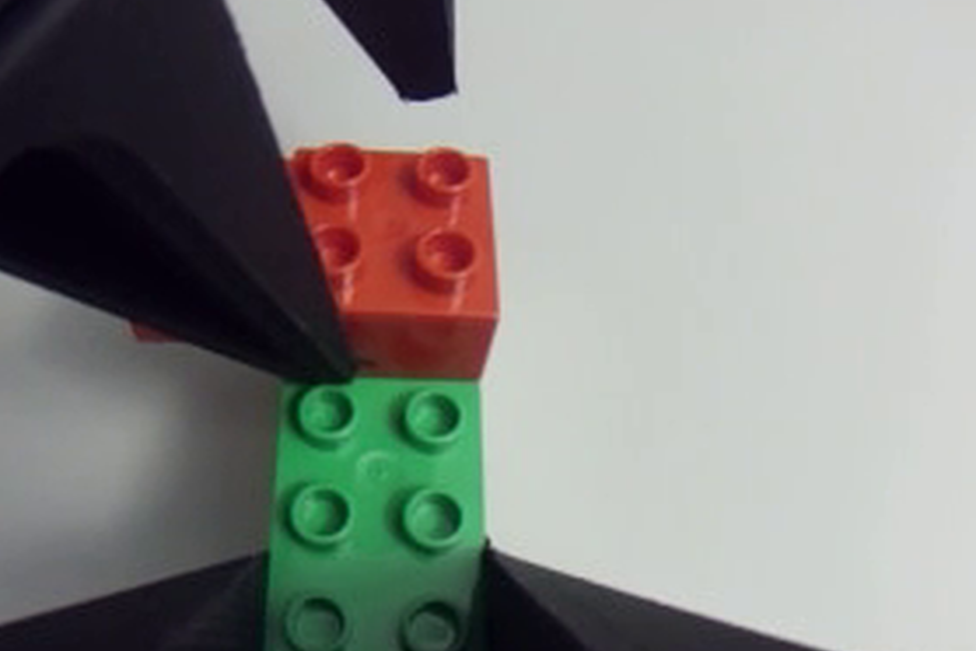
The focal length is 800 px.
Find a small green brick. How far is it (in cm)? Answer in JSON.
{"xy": [383, 488], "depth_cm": 12.2}
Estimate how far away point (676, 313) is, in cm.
20.4
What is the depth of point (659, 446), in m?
0.18
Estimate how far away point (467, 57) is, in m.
0.25
